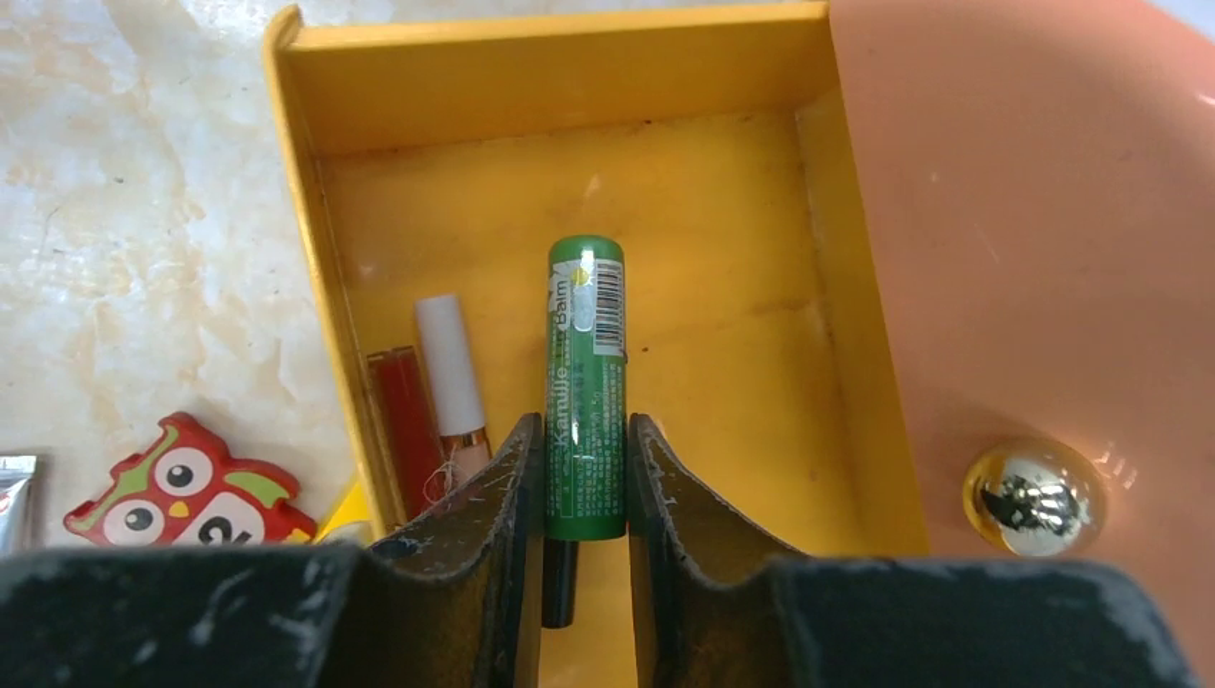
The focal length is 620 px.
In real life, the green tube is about 0.07m long.
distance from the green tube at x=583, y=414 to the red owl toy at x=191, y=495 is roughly 0.18m
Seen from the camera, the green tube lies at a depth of 0.13m.
